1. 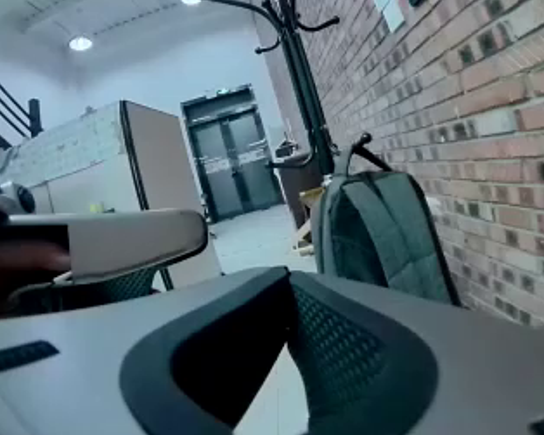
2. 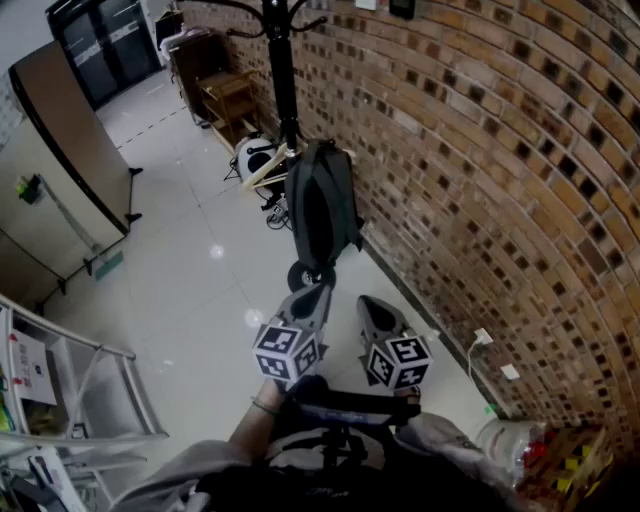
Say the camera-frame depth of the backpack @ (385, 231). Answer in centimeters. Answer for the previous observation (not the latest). The backpack @ (385, 231) sits about 43.1 centimetres away.
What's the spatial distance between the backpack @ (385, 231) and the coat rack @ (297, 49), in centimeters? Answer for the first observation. Around 43.6 centimetres.
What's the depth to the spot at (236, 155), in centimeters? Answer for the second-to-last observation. About 520.4 centimetres from the camera.
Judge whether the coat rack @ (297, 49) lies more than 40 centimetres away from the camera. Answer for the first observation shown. yes
